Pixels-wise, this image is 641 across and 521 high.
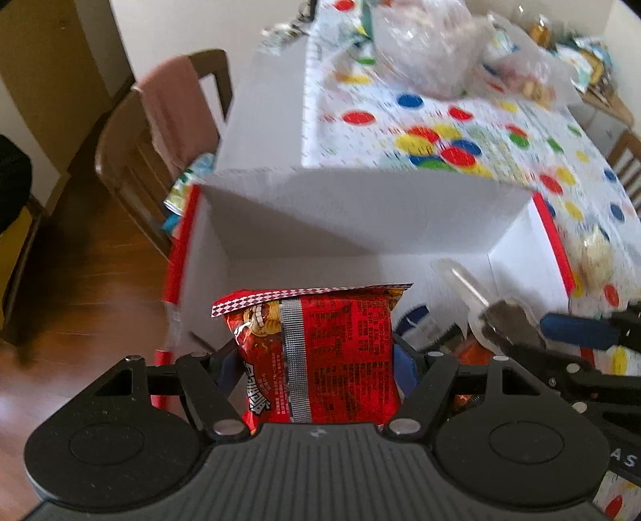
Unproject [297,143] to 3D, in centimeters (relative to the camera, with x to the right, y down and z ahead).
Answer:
(-2.5, -15.2, 34.7)

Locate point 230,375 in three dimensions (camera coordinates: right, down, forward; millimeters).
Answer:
(-33, 41, 106)

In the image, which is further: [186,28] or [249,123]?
[186,28]

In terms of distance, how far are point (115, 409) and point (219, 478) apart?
36 mm

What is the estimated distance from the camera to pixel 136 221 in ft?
1.49

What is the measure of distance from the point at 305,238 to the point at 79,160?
80.80 inches

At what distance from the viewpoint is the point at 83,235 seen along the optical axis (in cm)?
114.3

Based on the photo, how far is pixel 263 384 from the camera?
10.5 cm

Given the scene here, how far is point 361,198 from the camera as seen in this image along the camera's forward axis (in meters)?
0.21

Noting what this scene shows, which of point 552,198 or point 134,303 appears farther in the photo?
point 134,303

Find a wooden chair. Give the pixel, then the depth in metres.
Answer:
(132, 160), 0.426 metres

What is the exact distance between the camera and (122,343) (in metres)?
0.92

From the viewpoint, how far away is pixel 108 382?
0.07 m

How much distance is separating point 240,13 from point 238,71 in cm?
19.5

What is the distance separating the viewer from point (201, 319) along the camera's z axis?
184mm

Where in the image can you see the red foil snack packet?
[320, 353]

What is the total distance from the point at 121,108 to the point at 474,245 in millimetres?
552

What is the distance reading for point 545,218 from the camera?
179 millimetres

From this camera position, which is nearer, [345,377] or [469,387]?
[469,387]
